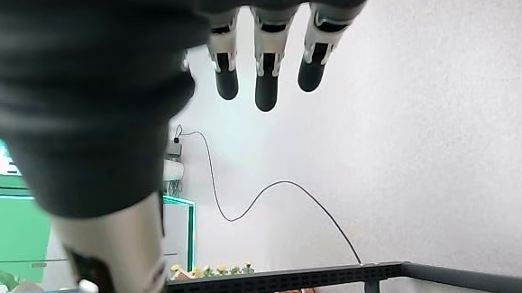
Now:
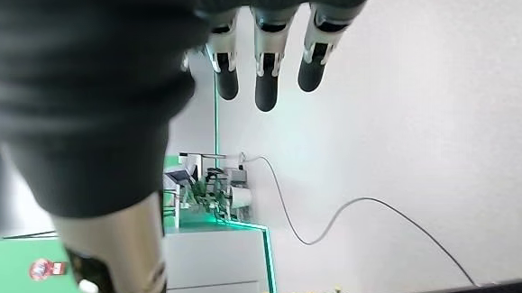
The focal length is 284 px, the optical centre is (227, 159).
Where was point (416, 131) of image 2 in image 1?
[337, 124]
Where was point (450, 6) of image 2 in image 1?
[386, 10]
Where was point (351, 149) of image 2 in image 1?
[281, 134]
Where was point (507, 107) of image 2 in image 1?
[413, 112]
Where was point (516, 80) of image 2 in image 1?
[425, 89]
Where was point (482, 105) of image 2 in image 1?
[395, 107]
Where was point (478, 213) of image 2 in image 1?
[374, 203]
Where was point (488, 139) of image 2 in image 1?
[393, 138]
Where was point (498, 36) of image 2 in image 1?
[419, 46]
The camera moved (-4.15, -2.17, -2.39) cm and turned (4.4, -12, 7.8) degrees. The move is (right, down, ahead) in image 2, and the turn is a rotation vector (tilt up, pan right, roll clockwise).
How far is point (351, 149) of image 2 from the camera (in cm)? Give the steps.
Same point in image 1: (281, 134)
Lens distortion: small
Without the rotation = (281, 134) rotated by (-4.4, 12, -7.8) degrees = (343, 143)
Disparity in x = 343 − 351 = -8 px, too small to triangulate
Estimated depth ≈ 120.5 cm
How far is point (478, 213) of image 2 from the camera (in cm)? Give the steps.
Same point in image 1: (374, 203)
Lens distortion: small
Without the rotation = (374, 203) rotated by (-4.4, 12, -7.8) degrees = (470, 206)
Disparity in x = 470 − 478 = -8 px, too small to triangulate
Estimated depth ≈ 70.2 cm
